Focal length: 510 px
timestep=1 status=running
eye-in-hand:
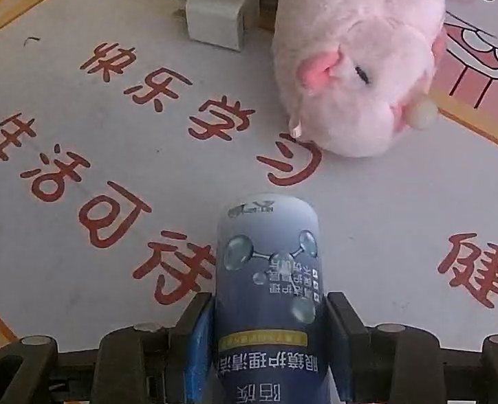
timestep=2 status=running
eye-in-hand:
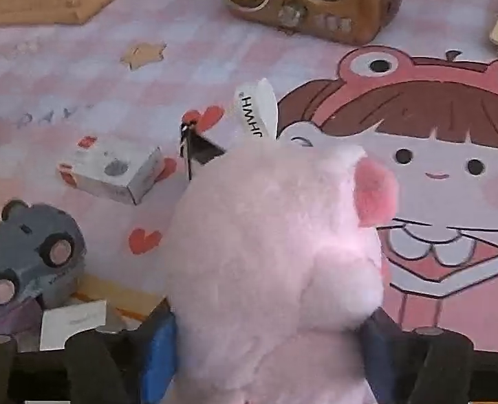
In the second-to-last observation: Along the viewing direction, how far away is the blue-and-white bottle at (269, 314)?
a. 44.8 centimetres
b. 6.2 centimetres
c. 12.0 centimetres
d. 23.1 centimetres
c. 12.0 centimetres

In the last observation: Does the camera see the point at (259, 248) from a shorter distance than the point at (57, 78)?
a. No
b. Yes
b. Yes

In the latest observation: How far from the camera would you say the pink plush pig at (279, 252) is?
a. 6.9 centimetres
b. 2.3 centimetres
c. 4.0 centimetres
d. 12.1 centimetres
d. 12.1 centimetres

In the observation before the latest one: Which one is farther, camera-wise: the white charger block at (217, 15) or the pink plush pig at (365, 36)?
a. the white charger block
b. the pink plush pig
a. the white charger block

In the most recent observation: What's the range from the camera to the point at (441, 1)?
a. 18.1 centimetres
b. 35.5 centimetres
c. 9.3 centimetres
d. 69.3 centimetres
b. 35.5 centimetres

